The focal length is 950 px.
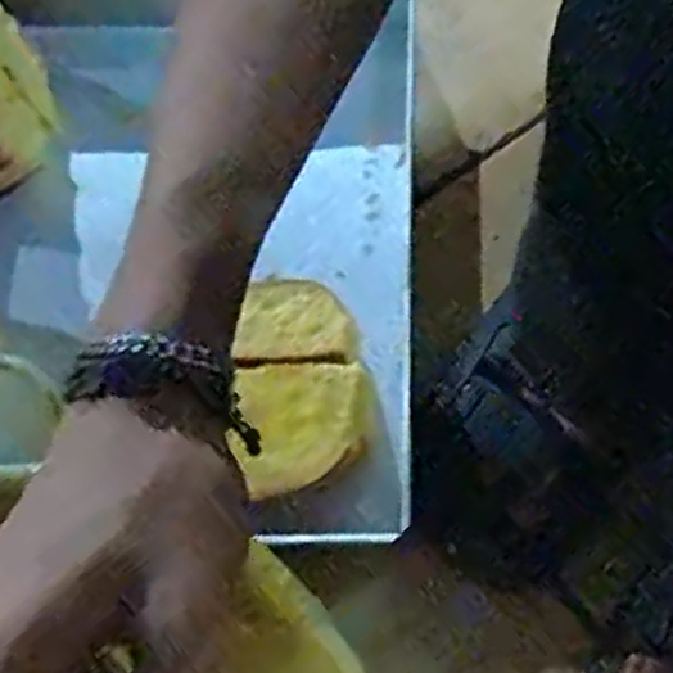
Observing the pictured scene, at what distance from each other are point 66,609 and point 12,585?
3.5 centimetres

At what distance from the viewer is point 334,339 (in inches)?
21.77

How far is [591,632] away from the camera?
492 millimetres

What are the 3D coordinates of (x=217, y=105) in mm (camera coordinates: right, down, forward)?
(-40, -79, 327)

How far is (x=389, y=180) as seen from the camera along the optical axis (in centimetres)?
64.7

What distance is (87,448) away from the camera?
0.914 ft

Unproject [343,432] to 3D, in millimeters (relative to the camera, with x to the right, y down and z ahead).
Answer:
(5, 52, 525)

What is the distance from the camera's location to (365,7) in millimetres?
342

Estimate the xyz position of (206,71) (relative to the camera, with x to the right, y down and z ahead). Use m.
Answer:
(-0.044, -0.090, 0.323)

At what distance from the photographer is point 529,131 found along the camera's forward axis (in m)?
0.657

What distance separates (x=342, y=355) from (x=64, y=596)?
1.050 feet

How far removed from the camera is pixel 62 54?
713mm

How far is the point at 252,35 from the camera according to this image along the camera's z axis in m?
0.329

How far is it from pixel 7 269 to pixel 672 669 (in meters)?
0.473

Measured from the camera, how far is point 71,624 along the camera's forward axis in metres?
0.246
